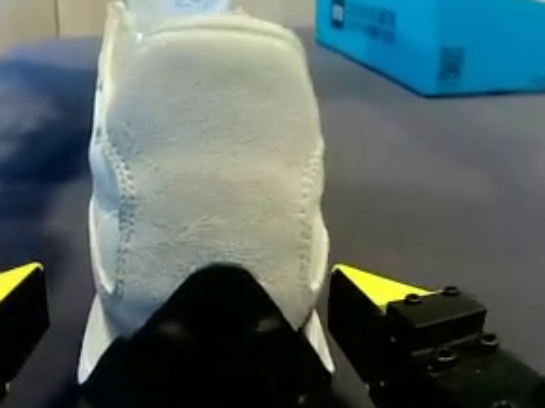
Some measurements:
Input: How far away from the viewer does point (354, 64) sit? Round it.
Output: 57 cm
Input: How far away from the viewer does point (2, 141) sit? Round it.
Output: 29 cm
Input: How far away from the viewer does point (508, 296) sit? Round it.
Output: 18 cm
